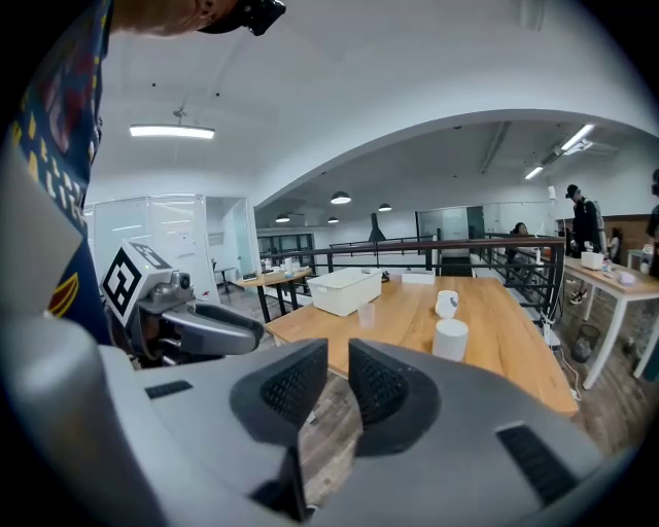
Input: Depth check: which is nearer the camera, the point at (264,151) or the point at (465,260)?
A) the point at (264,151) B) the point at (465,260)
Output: A
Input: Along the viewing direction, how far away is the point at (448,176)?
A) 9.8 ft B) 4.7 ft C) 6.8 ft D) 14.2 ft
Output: D
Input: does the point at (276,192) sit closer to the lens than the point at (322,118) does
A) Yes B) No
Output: B
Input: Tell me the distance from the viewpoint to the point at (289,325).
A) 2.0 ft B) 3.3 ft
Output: A
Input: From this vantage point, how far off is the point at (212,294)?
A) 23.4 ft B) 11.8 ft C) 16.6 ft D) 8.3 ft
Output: D
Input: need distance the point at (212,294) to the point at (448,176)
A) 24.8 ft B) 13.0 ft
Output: A
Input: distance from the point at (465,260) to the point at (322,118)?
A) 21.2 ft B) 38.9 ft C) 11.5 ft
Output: A
